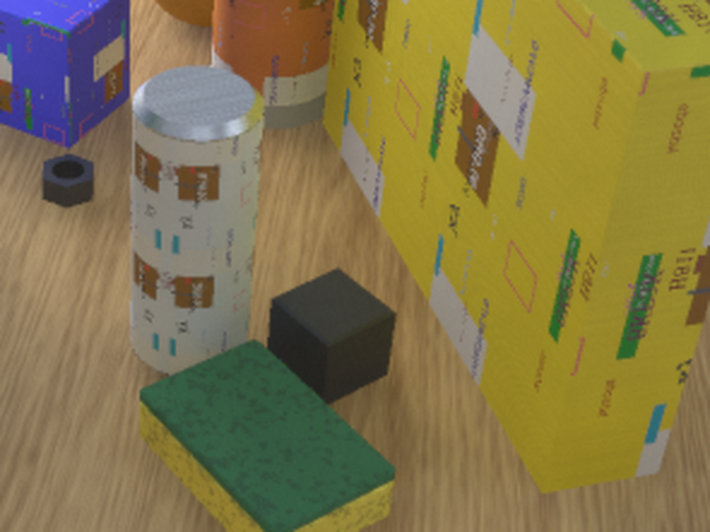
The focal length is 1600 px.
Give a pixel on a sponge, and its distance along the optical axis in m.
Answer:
(265, 456), 0.632 m

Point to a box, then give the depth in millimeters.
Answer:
[32, 39], 802 millimeters

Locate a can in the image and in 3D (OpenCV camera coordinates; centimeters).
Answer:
(193,215), at (-6.5, -2.0, 64.1)

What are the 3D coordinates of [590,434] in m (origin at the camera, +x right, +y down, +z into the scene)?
(0.093, 0.067, 0.656)

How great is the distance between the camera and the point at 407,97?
2.454 ft

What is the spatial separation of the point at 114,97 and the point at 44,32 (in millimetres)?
74

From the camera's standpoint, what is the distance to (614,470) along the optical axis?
2.216ft

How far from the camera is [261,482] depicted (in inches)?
24.43

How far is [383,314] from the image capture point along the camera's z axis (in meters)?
0.691

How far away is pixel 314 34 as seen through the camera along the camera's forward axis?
2.745 feet

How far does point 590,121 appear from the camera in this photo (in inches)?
23.02

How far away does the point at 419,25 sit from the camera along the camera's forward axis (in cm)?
72.2

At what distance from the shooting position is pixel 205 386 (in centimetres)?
66.0

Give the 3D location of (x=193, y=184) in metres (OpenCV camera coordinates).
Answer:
(-0.064, -0.033, 0.632)
